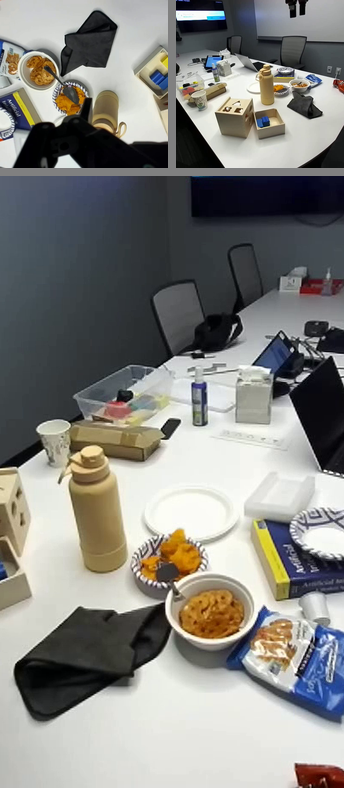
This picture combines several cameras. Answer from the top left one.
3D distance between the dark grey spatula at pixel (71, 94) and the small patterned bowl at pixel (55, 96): 6.4 centimetres
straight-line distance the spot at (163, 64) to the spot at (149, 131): 30.3 centimetres
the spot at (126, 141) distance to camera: 74.7 centimetres
